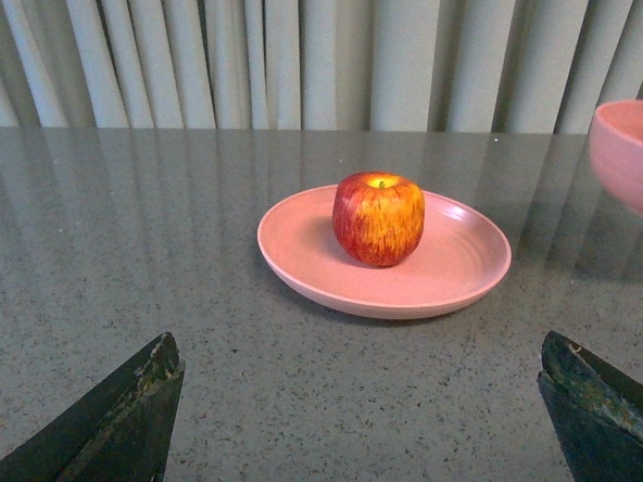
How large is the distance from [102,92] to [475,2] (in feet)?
1.905

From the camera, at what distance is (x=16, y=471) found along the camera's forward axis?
0.060m

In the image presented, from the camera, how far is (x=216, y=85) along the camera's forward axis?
68.3 centimetres

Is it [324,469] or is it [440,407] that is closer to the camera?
[324,469]

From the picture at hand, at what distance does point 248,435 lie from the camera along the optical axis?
0.213m

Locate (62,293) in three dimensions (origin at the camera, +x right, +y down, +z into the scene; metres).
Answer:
(-0.190, 0.039, 0.311)

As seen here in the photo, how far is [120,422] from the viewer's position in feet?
0.235

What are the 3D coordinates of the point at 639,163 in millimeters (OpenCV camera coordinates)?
(200, -49, 275)

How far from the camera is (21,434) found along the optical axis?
20.9cm

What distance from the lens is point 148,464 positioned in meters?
0.082

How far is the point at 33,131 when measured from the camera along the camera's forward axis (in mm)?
665

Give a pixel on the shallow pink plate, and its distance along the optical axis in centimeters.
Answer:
(455, 279), 32.9 centimeters

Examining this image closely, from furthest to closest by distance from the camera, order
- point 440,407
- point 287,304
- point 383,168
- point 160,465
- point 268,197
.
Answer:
point 383,168 > point 268,197 > point 287,304 > point 440,407 > point 160,465

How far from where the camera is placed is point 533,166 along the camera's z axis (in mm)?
588

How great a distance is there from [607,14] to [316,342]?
2.199ft

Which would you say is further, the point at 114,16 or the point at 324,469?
the point at 114,16

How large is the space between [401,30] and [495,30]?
13.8 cm

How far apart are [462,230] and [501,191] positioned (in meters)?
0.166
